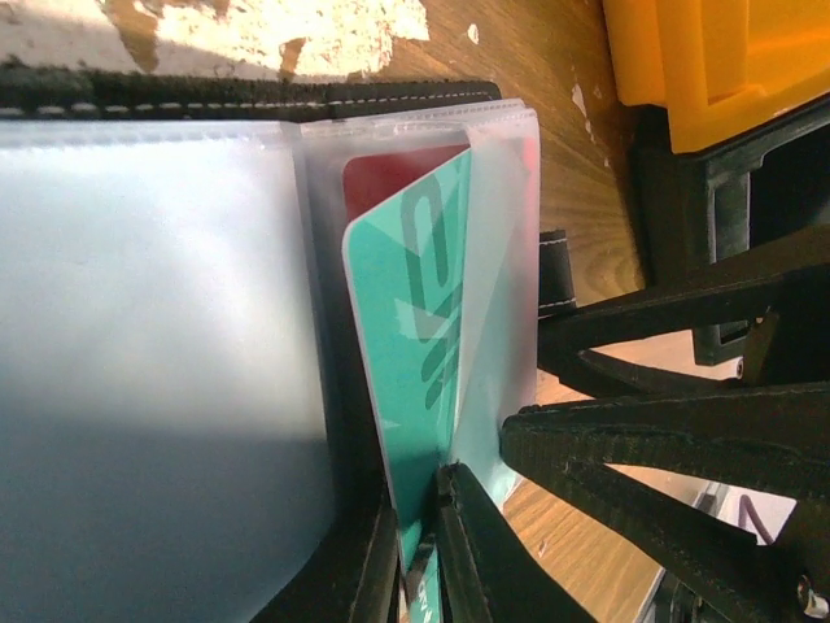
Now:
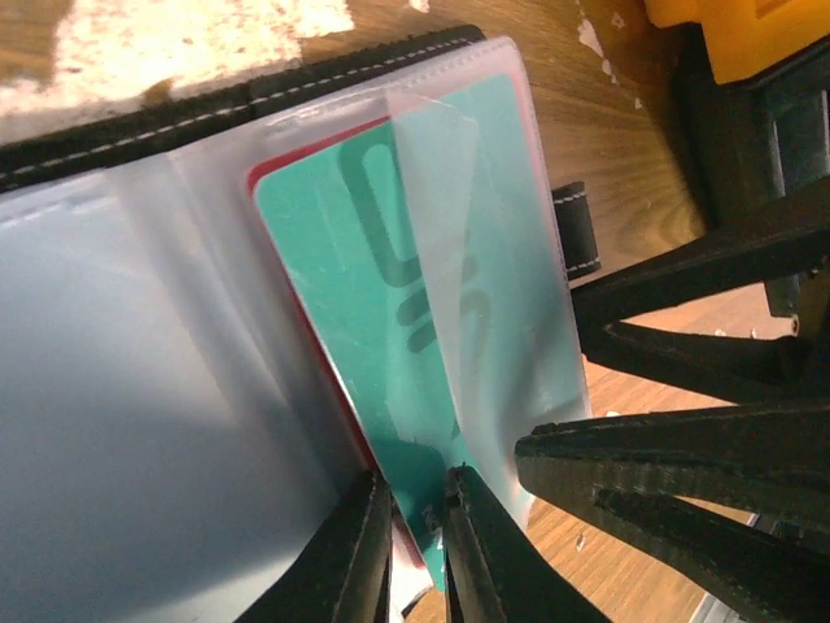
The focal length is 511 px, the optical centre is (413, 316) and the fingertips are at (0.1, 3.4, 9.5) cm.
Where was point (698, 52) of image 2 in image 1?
[652, 130]
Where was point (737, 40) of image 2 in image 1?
[691, 120]
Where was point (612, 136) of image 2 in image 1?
[588, 184]
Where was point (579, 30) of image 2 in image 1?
[572, 91]
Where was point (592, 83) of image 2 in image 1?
[577, 136]
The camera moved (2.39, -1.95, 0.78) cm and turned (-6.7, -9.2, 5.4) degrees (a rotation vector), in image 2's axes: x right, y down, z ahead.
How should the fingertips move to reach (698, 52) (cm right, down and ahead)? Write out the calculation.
Same point in image 1: (652, 130)
Lens distortion: small
Corrected for the turn = (652, 130) rotated by (6.7, 9.2, -5.4) degrees = (754, 7)
Disparity in x = 754 - 698 = 56 px
Pixels from centre = 754 - 413 = 341 px
Depth = (focal length · move right - pixels from centre · move ahead) / disparity = (511 · 2.39 - 341 · 0.78) / 56 = (1221.29 - 265.98) / 56 = 955.31 / 56 = 17.1 cm
Right of the camera ≈ 9.7 cm
Down from the camera ≈ -9.0 cm
Offset = (right, down, depth) - fingertips = (9.7, -9.0, 17.1) - (0.1, 3.4, 9.5) = (9.6, -12.4, 7.6) cm
If I closed now, would that point be between the fingertips? no
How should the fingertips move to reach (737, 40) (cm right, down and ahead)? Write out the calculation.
Same point in image 1: (691, 120)
Lens distortion: small
Corrected for the turn = (691, 120) rotated by (6.7, 9.2, -5.4) degrees = (804, -14)
Disparity in x = 804 - 737 = 67 px
Pixels from centre = 804 - 413 = 391 px
Depth = (focal length · move right - pixels from centre · move ahead) / disparity = (511 · 2.39 - 391 · 0.78) / 67 = (1221.29 - 304.98) / 67 = 916.31 / 67 = 13.7 cm
Right of the camera ≈ 8.8 cm
Down from the camera ≈ -7.5 cm
Offset = (right, down, depth) - fingertips = (8.8, -7.5, 13.7) - (0.1, 3.4, 9.5) = (8.7, -10.9, 4.2) cm
If I closed now, would that point be between the fingertips? no
